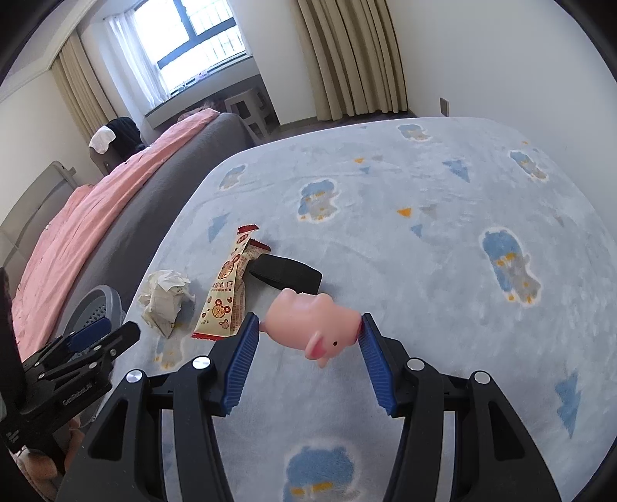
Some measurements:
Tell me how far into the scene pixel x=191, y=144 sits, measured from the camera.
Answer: 0.717m, roughly.
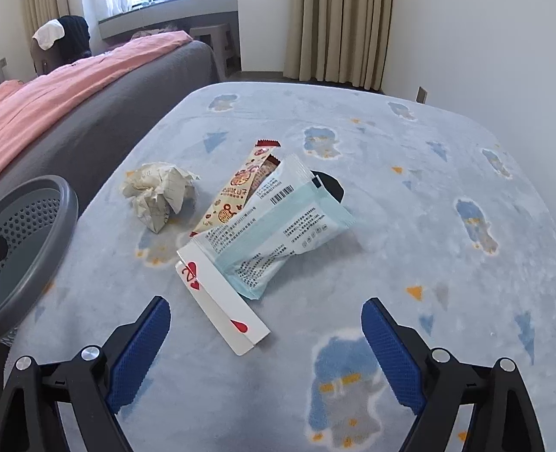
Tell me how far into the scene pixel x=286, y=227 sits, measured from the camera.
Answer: 0.188m, roughly.
